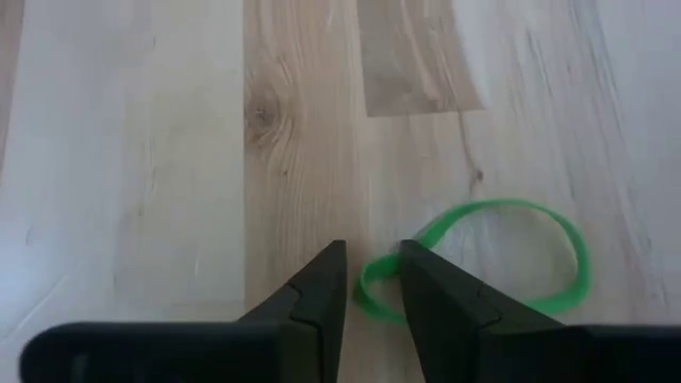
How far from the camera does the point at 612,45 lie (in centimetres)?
10.3

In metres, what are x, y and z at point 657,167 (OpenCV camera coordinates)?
(0.089, -0.008, 0.097)

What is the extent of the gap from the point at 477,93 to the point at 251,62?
0.07 meters

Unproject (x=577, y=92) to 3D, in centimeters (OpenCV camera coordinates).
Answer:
(6.9, -3.0, 10.1)

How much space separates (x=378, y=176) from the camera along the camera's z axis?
98 millimetres

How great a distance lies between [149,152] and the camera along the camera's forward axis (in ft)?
0.33

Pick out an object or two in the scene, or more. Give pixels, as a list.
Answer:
- green rubber band (532, 239)

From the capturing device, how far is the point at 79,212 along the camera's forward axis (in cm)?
9.9

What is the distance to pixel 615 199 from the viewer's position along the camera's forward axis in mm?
96

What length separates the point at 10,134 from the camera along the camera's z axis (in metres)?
0.10

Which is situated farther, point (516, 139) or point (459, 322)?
point (516, 139)

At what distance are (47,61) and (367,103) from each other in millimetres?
101

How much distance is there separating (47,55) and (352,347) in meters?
0.13

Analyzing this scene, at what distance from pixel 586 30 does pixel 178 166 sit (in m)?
0.13

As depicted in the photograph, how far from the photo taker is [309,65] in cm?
10.5

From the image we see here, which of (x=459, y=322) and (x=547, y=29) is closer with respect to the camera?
(x=459, y=322)

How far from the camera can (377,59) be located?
0.10 m
